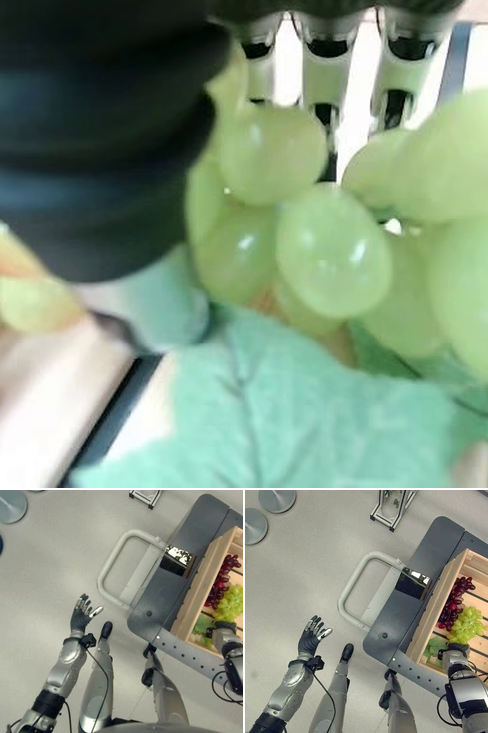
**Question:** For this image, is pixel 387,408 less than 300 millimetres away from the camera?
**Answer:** Yes

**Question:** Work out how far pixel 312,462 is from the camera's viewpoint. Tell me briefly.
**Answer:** Along the camera's viewing axis, pixel 312,462 is 117 millimetres out.

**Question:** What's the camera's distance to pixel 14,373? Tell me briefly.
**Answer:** Along the camera's viewing axis, pixel 14,373 is 160 millimetres out.

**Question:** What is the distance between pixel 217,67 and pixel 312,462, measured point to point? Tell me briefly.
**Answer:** The straight-line distance between pixel 217,67 and pixel 312,462 is 106 millimetres.

